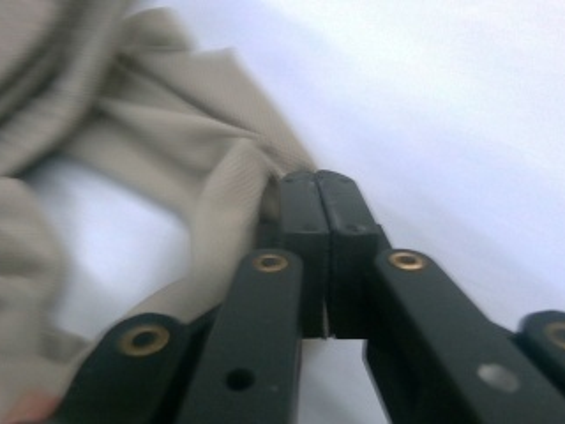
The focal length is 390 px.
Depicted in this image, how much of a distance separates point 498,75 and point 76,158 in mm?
176

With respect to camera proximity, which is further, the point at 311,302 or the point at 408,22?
the point at 408,22

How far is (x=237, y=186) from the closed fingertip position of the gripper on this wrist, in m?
0.028

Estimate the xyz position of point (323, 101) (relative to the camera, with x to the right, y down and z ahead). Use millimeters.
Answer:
(17, -44, 154)

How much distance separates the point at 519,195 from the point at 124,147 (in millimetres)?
145

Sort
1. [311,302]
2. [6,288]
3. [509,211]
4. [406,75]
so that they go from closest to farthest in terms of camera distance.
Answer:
[311,302], [6,288], [509,211], [406,75]

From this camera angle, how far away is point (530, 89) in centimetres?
16.3

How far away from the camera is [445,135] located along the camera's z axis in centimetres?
15.0

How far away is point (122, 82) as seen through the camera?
0.486 ft

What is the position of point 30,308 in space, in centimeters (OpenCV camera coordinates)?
(-7.2, 2.8, 11.0)

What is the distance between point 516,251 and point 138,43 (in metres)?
0.160

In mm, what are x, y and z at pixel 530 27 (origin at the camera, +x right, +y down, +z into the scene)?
(119, -88, 181)

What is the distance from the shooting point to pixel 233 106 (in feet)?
0.429

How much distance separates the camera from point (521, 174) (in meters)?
0.144

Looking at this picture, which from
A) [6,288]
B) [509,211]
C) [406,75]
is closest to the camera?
[6,288]

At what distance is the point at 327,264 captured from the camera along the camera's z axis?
0.277 ft

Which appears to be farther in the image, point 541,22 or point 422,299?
point 541,22

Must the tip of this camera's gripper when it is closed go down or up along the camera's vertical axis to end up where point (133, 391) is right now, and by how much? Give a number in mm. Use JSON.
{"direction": "down", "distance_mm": 17}

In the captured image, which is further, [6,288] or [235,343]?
[6,288]

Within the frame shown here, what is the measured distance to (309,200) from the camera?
9.8cm

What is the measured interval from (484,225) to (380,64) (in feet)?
0.263

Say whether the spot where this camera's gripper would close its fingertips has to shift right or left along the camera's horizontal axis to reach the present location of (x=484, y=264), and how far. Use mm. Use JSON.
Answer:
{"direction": "right", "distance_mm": 57}

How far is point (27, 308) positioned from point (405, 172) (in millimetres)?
129

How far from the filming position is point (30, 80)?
0.454ft

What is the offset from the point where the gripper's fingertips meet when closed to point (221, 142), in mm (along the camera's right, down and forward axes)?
(-30, -29, 12)

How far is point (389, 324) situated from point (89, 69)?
135 millimetres

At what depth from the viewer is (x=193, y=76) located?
0.138m
